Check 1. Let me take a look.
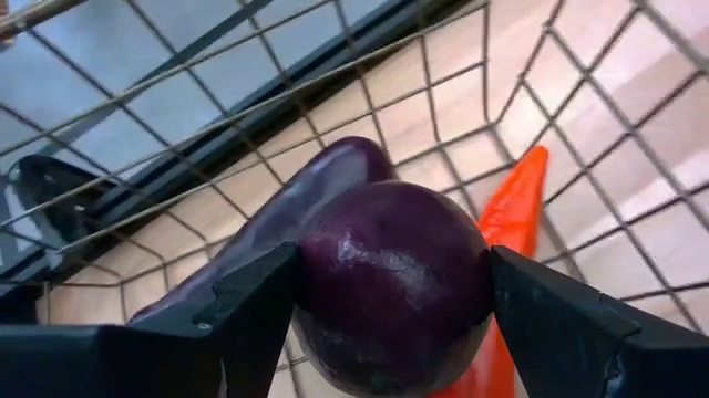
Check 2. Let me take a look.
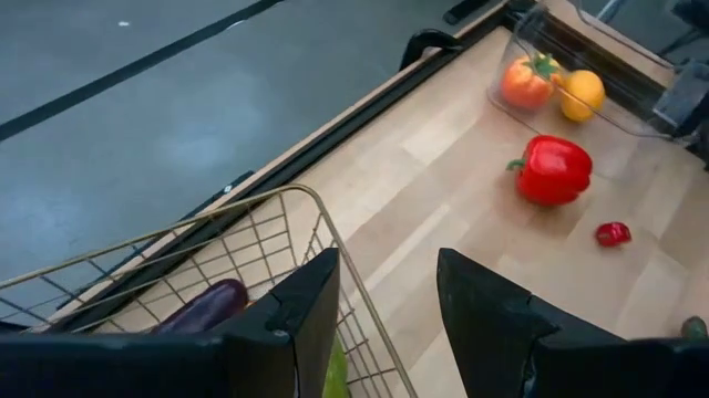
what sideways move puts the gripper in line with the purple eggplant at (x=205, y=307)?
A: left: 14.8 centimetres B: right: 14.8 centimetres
A
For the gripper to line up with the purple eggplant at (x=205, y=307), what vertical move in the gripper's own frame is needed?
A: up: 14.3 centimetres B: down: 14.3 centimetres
B
